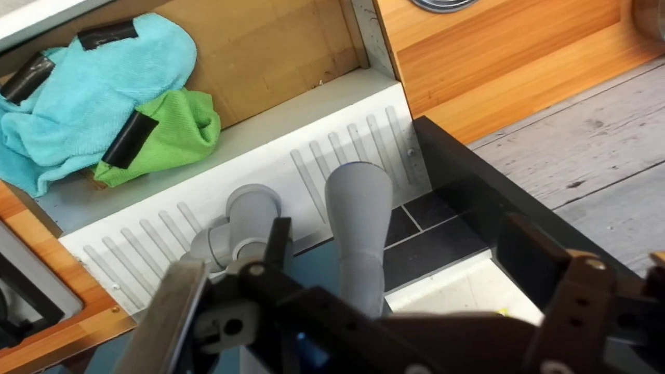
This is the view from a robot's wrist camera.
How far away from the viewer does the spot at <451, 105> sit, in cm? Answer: 34.2 cm
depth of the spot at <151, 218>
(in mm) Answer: 336 mm
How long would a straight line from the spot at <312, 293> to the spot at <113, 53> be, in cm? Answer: 33.7 cm
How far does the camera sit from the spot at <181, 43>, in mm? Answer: 344 mm
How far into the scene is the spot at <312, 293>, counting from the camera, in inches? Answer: 3.6 in
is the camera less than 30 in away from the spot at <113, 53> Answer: Yes
